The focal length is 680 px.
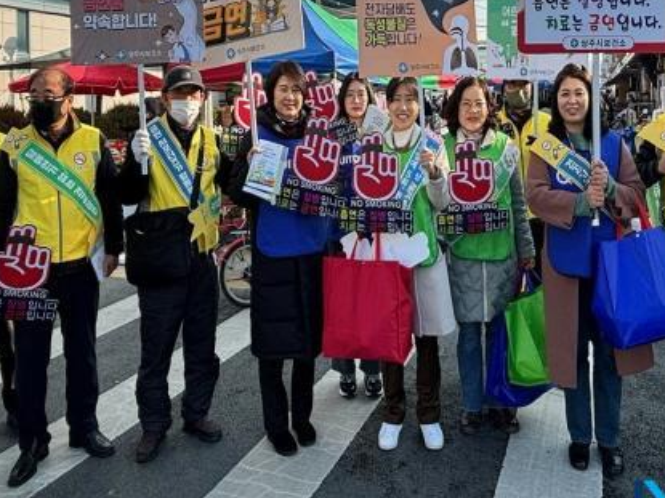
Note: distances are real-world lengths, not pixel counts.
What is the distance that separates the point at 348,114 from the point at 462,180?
255 centimetres

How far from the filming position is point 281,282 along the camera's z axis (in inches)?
144

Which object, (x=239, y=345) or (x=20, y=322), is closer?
(x=20, y=322)

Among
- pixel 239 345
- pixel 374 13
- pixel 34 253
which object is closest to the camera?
pixel 34 253

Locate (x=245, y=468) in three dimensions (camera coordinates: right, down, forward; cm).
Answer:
(-45, 114, 360)

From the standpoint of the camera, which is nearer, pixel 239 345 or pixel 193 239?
pixel 193 239

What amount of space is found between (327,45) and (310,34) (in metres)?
0.36

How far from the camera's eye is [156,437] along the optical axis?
3753 mm

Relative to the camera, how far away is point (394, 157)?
3.69 m

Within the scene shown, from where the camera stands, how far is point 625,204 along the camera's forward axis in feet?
10.8

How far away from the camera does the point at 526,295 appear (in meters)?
3.74

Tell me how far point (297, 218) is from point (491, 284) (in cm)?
113

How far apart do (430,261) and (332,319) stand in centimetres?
61

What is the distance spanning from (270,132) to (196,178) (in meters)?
0.47

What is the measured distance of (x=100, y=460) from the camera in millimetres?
3717

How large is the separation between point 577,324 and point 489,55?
3.99m

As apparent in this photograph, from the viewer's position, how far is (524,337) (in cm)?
369

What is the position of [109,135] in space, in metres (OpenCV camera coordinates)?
(-7.11, -3.64, 21.85)

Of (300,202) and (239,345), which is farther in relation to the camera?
(239,345)

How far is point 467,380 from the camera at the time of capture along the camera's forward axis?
12.8 feet

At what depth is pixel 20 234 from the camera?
11.1ft

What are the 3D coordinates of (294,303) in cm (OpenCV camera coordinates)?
(-21, 29, 368)

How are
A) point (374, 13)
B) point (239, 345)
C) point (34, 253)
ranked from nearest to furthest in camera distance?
point (34, 253) → point (374, 13) → point (239, 345)
